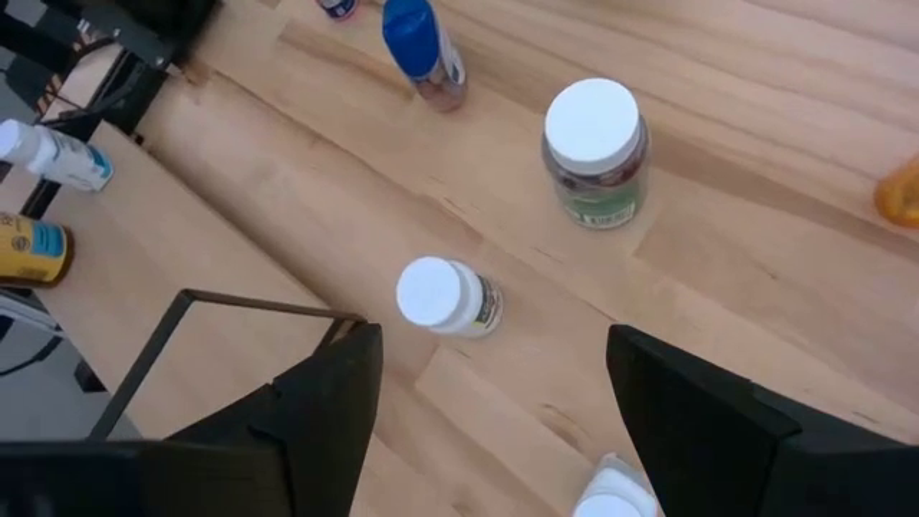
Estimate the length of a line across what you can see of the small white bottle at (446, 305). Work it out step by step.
True size ≈ 4.5 cm
Endpoints: (438, 332), (460, 264)
Size in pixels = √((460 − 438)² + (332 − 264)²) = 71 px
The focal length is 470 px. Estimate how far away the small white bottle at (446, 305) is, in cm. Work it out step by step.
Depth = focal length × true size ÷ size in pixels = 470 × 4.5 ÷ 71 = 29.8 cm
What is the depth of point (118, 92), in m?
0.560
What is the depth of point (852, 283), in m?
0.293
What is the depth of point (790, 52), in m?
0.333
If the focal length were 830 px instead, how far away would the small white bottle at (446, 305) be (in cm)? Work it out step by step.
Depth = focal length × true size ÷ size in pixels = 830 × 4.5 ÷ 71 = 52.6 cm
